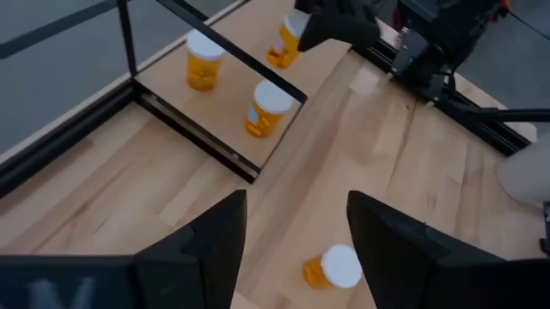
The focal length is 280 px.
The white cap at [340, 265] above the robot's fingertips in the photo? no
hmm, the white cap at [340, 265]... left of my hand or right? right
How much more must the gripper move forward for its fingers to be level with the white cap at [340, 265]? ~14.4 centimeters
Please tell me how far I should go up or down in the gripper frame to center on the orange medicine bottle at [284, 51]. up 6.1 centimeters
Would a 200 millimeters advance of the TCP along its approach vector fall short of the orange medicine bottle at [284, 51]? yes
